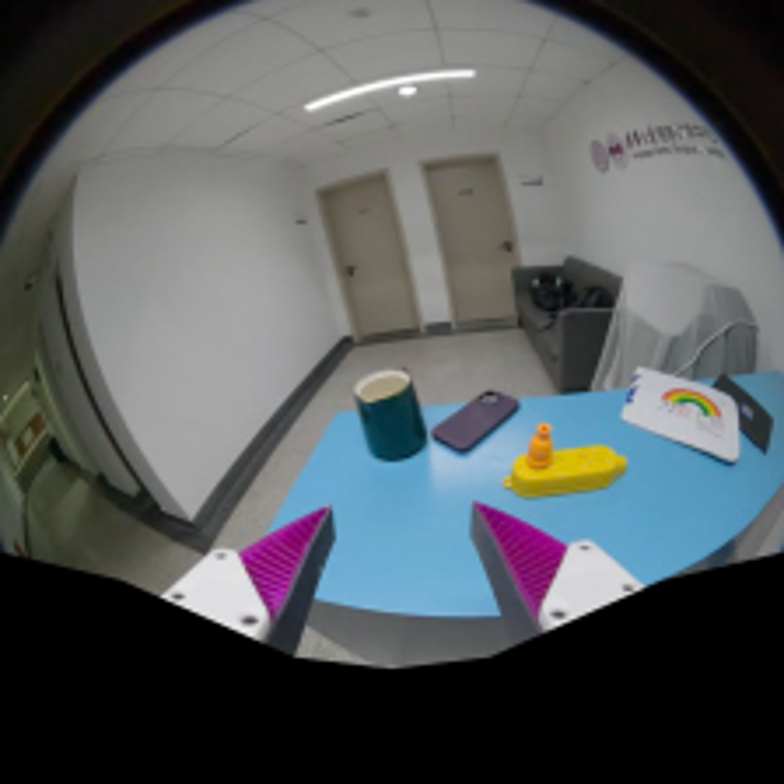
the yellow toy at <572, 463> or the blue table at <421, 491> farther away:
the blue table
the green cup at <386, 411> width estimate:
0.089 meters
the green cup at <386, 411> vs the phone at <477, 421> farther:
the phone
